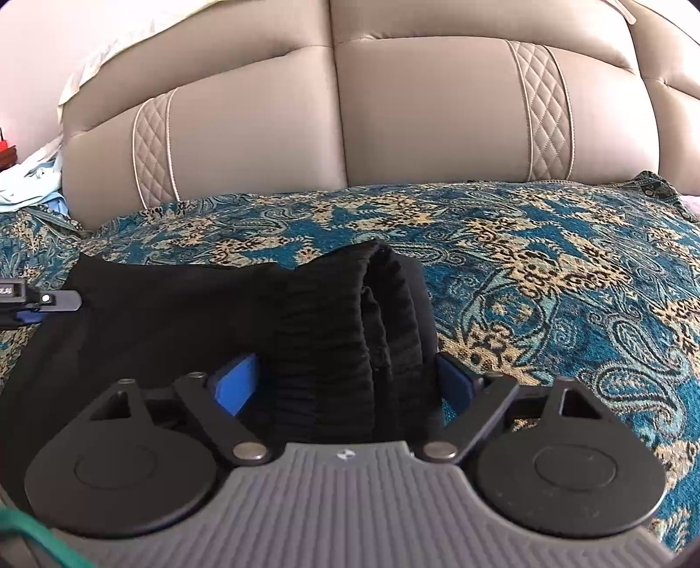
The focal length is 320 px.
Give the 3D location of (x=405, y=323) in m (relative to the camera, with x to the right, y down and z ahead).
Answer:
(0.026, 0.020, 0.141)

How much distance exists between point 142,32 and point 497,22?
677 mm

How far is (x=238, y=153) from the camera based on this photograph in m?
0.480

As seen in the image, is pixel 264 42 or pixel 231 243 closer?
pixel 231 243

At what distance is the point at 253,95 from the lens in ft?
1.494

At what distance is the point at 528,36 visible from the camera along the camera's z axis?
14.96 inches

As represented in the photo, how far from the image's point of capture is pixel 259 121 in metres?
0.465

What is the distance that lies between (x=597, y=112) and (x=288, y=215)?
1.772 feet

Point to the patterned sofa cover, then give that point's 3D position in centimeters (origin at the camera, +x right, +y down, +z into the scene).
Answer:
(547, 271), at (14.6, -0.4, 20.6)

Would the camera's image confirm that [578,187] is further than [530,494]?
Yes

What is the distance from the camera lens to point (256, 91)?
1.492 ft

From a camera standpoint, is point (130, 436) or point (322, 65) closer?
point (130, 436)

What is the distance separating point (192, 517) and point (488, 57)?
58.2cm

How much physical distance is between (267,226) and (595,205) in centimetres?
38.4

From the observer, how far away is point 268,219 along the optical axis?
353 millimetres

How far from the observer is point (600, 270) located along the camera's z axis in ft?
0.645

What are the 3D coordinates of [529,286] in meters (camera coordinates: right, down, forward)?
(0.123, 0.006, 0.195)

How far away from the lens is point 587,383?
0.132m
